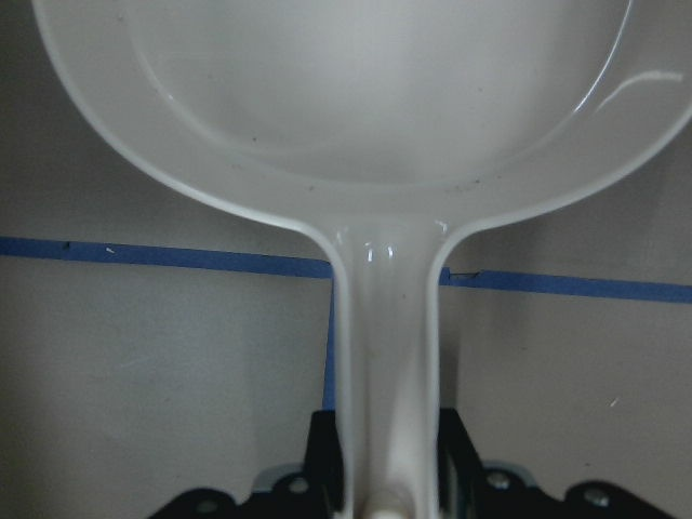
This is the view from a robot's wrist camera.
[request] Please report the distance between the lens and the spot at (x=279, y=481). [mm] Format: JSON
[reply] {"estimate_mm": 115}
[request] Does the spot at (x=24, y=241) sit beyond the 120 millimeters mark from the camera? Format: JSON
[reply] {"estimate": true}
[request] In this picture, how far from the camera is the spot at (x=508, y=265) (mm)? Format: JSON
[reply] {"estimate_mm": 252}
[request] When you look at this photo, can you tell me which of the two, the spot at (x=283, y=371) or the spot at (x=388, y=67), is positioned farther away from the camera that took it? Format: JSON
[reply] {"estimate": "spot at (x=283, y=371)"}
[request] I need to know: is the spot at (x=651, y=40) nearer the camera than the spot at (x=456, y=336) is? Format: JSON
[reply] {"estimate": true}
